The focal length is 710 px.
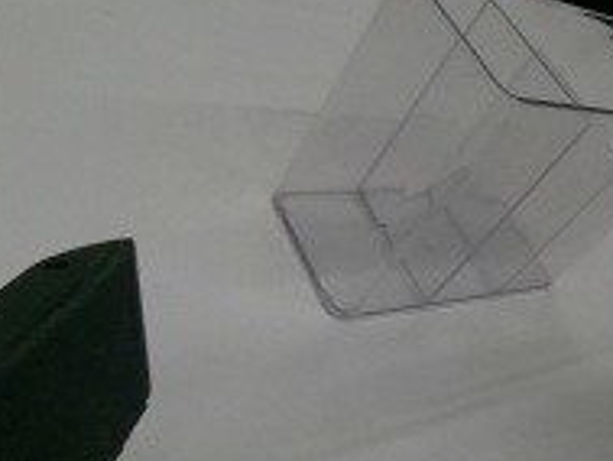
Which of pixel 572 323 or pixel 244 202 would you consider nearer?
pixel 244 202

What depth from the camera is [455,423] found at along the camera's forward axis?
0.236 m

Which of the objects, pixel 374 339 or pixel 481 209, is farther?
pixel 374 339

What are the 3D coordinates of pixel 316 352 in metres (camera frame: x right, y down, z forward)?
(0.004, 0.040, 0.233)

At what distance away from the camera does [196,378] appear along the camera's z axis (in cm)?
20.8

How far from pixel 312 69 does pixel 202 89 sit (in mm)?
67

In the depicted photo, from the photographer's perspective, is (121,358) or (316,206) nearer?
(121,358)

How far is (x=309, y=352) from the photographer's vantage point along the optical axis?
231mm

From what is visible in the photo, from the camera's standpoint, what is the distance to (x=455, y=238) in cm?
23.2

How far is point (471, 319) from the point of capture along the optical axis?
0.904ft

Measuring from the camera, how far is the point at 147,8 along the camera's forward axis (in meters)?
0.319

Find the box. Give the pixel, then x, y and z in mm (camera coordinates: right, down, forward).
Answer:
[468,183], at (49, -14, 207)

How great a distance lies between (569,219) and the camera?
0.838 feet

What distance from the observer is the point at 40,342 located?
0.251ft

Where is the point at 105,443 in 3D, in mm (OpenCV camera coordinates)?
(-25, 27, 91)

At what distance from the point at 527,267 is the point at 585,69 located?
3.36 inches

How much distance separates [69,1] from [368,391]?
195mm

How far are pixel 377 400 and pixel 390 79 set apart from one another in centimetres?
10.3
